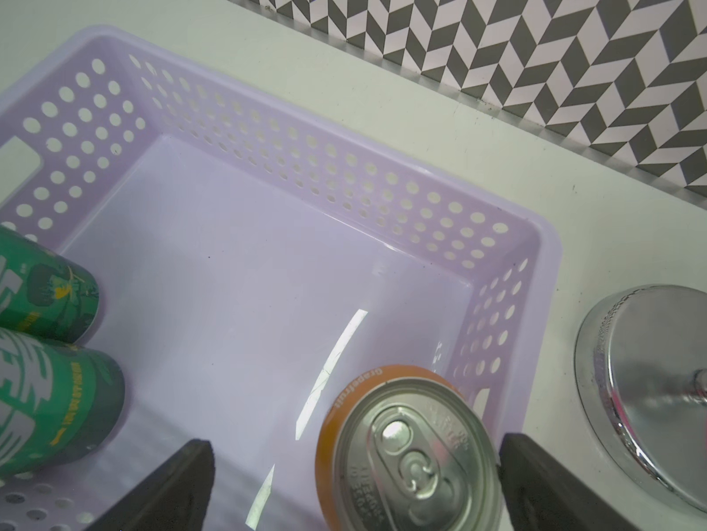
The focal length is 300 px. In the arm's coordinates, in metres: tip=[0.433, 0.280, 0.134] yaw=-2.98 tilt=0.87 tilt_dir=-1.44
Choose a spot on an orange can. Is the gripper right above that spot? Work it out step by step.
Orange can: at (414, 460)
Spot straight below the gripper: (347, 446)
Error right in the picture ≈ 0.022 m
Error up in the picture ≈ -0.004 m
Picture right, in the arm's axes = (cos(yaw), sin(yaw)) = (cos(-2.98), sin(-2.98)) = (-0.987, -0.161)
Picture up, in the arm's axes = (-sin(yaw), cos(yaw)) = (0.161, -0.987)
Move = error right × picture right + error up × picture up = 0.022 × (-0.987, -0.161) + (-0.004) × (0.161, -0.987) = (-0.022, 0.000) m
Goal = tip + move = (0.433, 0.280) + (-0.022, 0.000) = (0.411, 0.280) m
Distance to move = √((-0.022)² + 0.000²) = 0.022 m
Lined up (within 0.02 m)? 0.022 ≥ 0.02, so no
